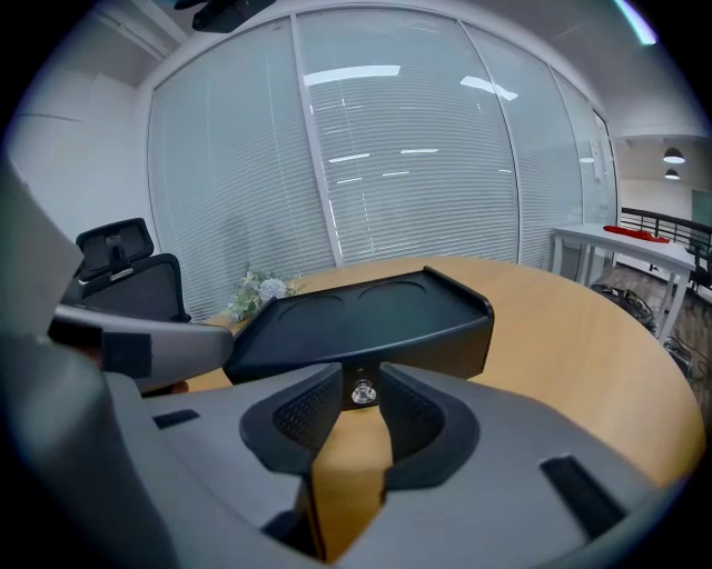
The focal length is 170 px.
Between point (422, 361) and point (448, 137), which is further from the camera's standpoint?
point (448, 137)

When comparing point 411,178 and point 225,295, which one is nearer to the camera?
point 411,178

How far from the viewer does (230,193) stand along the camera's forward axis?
0.619 metres

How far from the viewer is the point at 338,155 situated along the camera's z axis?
0.615 meters

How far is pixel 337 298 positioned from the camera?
0.701 feet

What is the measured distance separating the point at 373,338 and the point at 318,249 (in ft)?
2.223

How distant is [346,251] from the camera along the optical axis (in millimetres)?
754

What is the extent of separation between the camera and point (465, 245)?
77.8 centimetres

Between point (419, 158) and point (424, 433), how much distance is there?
89.3cm

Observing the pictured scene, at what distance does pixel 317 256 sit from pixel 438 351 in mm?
708

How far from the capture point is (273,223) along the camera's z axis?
68.9cm

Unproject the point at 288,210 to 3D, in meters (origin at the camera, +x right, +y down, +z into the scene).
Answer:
(-0.313, -0.325, 0.678)

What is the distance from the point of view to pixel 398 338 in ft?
0.399

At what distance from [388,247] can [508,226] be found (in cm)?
74.7

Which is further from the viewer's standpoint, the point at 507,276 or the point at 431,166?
the point at 431,166

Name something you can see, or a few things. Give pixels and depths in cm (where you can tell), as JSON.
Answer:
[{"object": "small clear knob", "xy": [363, 392]}, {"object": "black box", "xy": [367, 317], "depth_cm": 15.9}]

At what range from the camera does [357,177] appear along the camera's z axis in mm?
653

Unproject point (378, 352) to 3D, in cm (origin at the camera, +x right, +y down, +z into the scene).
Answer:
(1.4, 5.0, 11.6)
